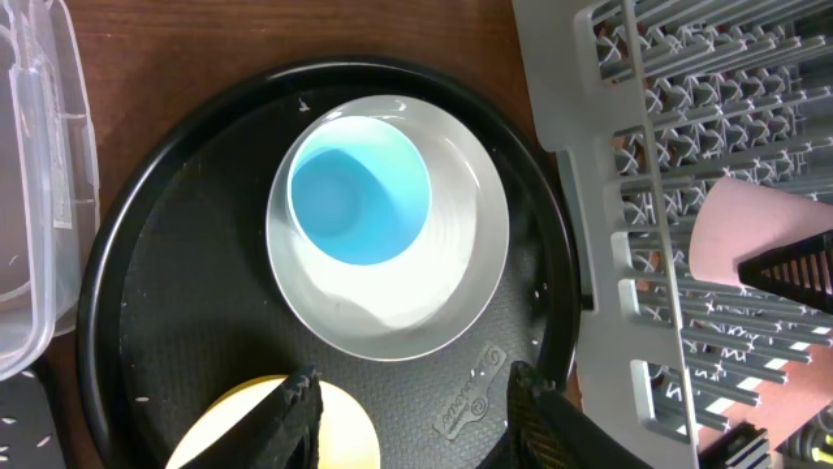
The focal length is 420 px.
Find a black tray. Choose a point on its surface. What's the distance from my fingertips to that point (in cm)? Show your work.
Where the fingertips would meet: pixel (413, 385), depth ≈ 9.5 cm
Black tray: pixel (189, 326), depth ≈ 25.9 cm
Ahead = object depth - fingertip depth = 25.9 - 9.5 = 16.4 cm
Right of the fingertips ≈ -13.9 cm
Down from the fingertips ≈ 2.2 cm
Straight-line distance = √(ahead² + right² + down²) = √(16.4² + (-13.9)² + 2.2²) = 21.6 cm
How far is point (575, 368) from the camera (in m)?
0.409
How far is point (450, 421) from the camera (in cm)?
34.1
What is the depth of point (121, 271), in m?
0.239
